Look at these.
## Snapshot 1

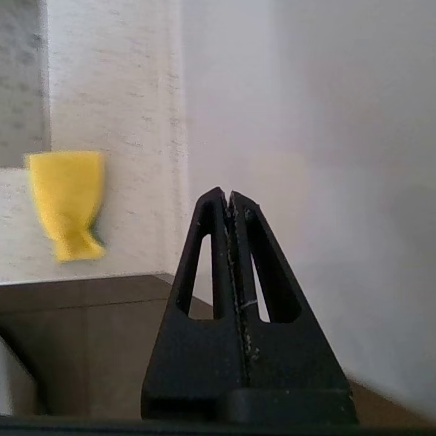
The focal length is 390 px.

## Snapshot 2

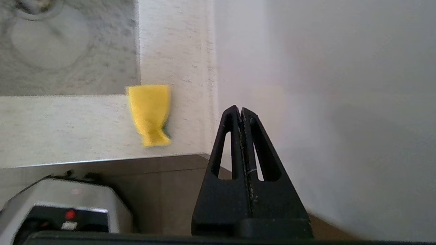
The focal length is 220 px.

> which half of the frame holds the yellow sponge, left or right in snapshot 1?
Left
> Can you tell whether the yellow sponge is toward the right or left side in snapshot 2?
Left
